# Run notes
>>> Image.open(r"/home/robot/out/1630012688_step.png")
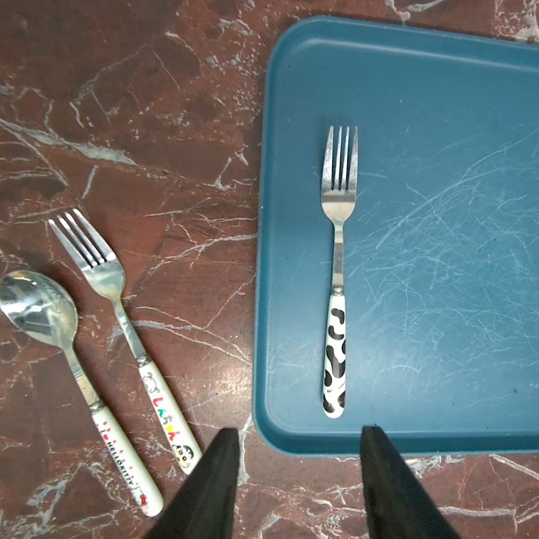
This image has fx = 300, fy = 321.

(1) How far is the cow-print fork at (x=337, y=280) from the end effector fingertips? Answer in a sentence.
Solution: The gap between the jaw tips and the cow-print fork at (x=337, y=280) is about 11.7 cm.
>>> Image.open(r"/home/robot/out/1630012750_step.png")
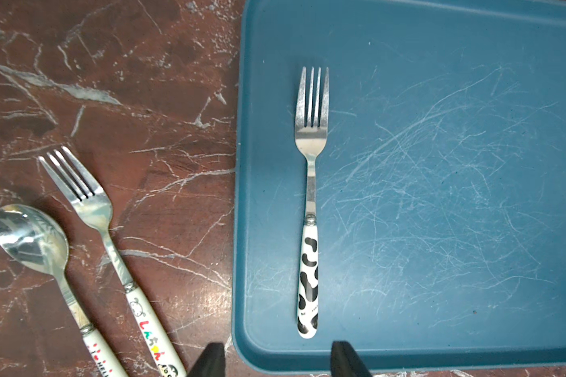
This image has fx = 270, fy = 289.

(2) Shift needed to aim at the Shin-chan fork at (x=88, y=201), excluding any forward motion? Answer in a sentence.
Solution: The lateral and vertical move bringing the gripper in line with the Shin-chan fork at (x=88, y=201) is 13.0 cm to the left and 0.3 cm up.
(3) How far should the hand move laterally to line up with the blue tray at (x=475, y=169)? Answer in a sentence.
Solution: In the left-right direction, the blue tray at (x=475, y=169) is displaced from the claw by 15.5 cm to the right.
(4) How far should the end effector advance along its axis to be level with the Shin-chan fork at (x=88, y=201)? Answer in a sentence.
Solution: The gripper's remaining advance to be level with the Shin-chan fork at (x=88, y=201) is 10.4 cm.
